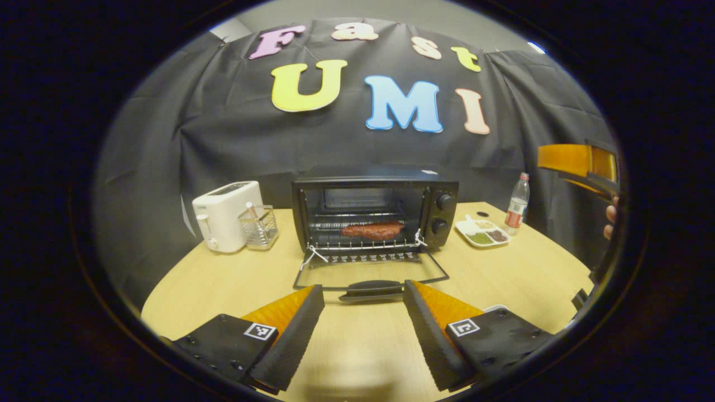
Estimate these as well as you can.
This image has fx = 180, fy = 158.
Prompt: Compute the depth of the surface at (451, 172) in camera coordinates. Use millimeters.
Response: about 769 mm

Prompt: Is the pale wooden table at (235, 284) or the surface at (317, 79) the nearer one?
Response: the pale wooden table at (235, 284)

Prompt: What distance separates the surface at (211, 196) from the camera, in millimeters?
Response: about 363 mm

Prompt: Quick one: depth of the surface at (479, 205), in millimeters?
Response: about 743 mm

